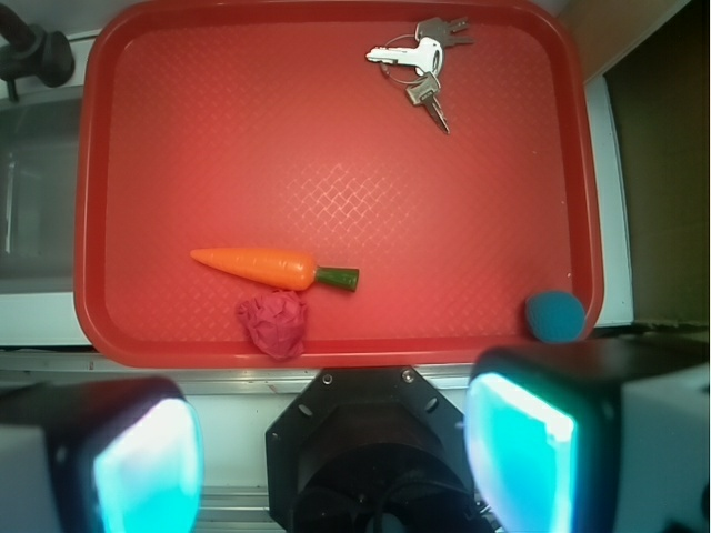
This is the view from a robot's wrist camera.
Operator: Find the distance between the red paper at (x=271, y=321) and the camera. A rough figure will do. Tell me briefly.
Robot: The range from the camera to the red paper at (x=271, y=321) is 25 centimetres.
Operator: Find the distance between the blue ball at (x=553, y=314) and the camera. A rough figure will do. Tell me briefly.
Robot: The range from the camera to the blue ball at (x=553, y=314) is 26 centimetres.
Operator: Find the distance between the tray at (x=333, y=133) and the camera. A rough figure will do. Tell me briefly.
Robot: The range from the camera to the tray at (x=333, y=133) is 29 centimetres.
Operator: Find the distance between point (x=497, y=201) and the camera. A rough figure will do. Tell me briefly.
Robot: The range from the camera to point (x=497, y=201) is 29 centimetres.
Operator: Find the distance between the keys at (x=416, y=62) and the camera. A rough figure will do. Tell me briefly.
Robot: The range from the camera to the keys at (x=416, y=62) is 29 centimetres.
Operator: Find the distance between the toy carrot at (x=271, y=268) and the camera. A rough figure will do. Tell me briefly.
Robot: The range from the camera to the toy carrot at (x=271, y=268) is 26 centimetres.
